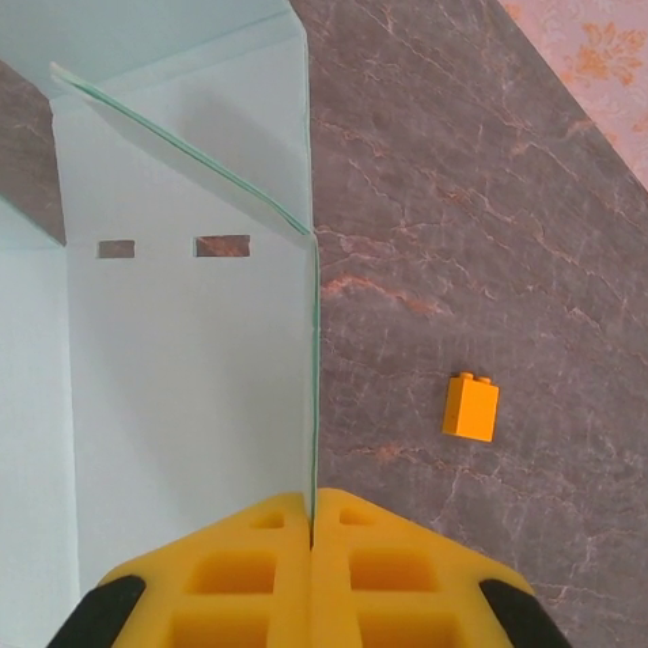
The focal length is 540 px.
Is the paper box @ (90, 397) to the right of the tiny orange cube @ (470, 404) or to the left of it, in the image?

left

Is the 2 centimeters finger gap too small to fit the tiny orange cube @ (470, 404)? (Y/N)

Y

Relative to where the paper box @ (90, 397) is, is the tiny orange cube @ (470, 404) farther from the lens or closer to it?

farther

